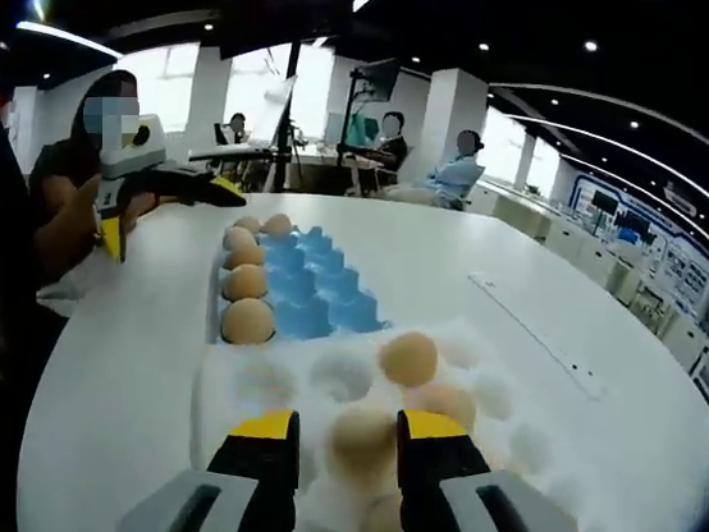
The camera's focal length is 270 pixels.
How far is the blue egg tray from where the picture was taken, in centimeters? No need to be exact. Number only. 24
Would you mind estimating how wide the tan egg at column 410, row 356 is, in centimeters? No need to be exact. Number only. 4
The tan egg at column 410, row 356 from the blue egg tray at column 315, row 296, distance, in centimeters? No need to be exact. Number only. 10
